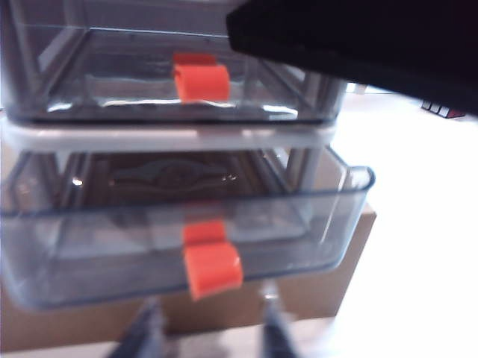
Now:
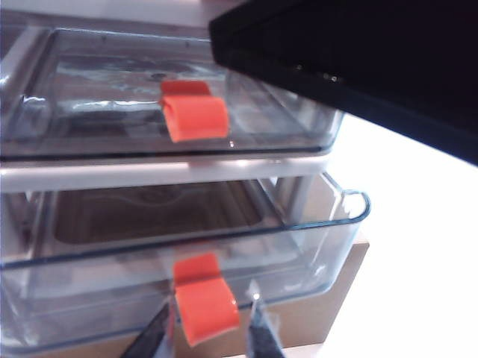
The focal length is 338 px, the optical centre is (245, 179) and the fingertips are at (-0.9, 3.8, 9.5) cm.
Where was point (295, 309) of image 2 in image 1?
[306, 284]
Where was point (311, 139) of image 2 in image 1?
[314, 113]
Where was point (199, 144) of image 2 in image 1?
[208, 114]
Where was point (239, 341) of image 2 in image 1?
[253, 314]
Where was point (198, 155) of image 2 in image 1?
[207, 124]
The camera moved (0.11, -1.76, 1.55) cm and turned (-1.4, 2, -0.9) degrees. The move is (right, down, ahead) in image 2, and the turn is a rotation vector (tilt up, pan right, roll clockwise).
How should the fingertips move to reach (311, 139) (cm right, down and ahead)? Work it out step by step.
In image 1: (314, 113)
Lens distortion: small
Corrected for the turn = (314, 113) rotated by (1.4, -2, 0.9) degrees = (303, 106)
Parallax in y = 106 − 139 = -33 px
Pixels from centre = 106 − 179 = -73 px
Depth = (focal length × move down − pixels from centre × move ahead) / parallax = (338 × (-1.76) − (-73) × 1.55) / (-33) = (-594.88 − (-113.15)) / (-33) = -481.73 / (-33) = 14.6 cm
Right of the camera = (x − centre x) × depth / focal length = (311 − 245) × 14.6 / 338 = 2.9 cm
Down from the camera = (y − centre y) × depth / focal length = (139 − 179) × 14.6 / 338 = -1.7 cm
Offset = (right, down, depth) − fingertips = (2.9, -1.7, 14.6) − (-0.9, 3.8, 9.5) = (3.8, -5.5, 5.1) cm
Between the fingers? no
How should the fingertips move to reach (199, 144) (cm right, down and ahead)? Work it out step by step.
In image 1: (208, 114)
Lens distortion: small
Corrected for the turn = (208, 114) rotated by (1.4, -2, 0.9) degrees = (197, 104)
Parallax in y = 104 − 144 = -40 px
Pixels from centre = 104 − 179 = -75 px
Depth = (focal length × move down − pixels from centre × move ahead) / parallax = (338 × (-1.76) − (-75) × 1.55) / (-40) = (-594.88 − (-116.25)) / (-40) = -478.63 / (-40) = 12.0 cm
Right of the camera = (x − centre x) × depth / focal length = (199 − 245) × 12.0 / 338 = -1.6 cm
Down from the camera = (y − centre y) × depth / focal length = (144 − 179) × 12.0 / 338 = -1.2 cm
Offset = (right, down, depth) − fingertips = (-1.6, -1.2, 12.0) − (-0.9, 3.8, 9.5) = (-0.7, -5.0, 2.5) cm
Between the fingers? no
